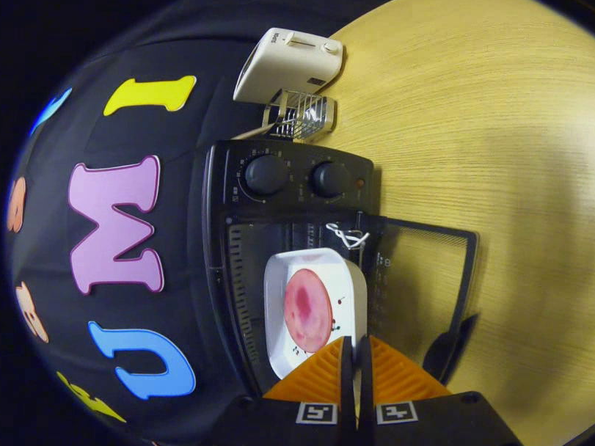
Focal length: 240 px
> Point to a wooden table, then give the depth in inches.
545,189, 4.2 inches
> Give a pixel on the open toaster oven, and its distance along the optical axis in inches.
291,212, 8.8 inches
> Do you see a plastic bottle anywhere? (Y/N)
N
